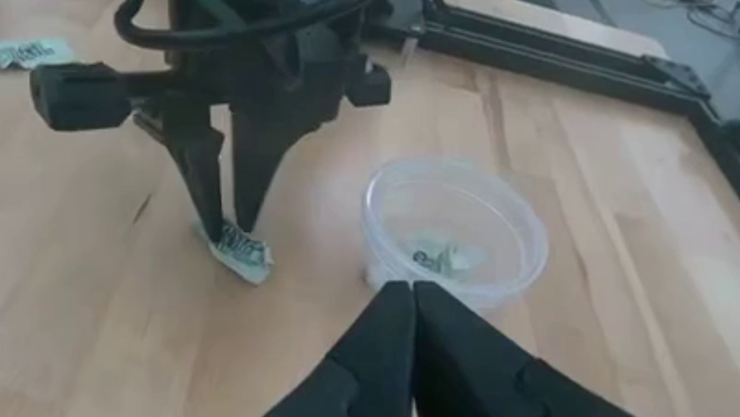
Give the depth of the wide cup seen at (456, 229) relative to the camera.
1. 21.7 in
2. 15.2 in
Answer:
2.
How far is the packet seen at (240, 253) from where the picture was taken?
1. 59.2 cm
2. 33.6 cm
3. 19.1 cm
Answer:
2.
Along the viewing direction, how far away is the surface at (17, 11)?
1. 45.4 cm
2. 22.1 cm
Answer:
1.
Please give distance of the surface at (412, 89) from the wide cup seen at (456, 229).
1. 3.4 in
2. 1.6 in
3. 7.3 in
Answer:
3.
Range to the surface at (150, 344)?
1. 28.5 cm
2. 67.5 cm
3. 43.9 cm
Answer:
1.
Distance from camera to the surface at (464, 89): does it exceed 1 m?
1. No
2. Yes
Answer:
1.
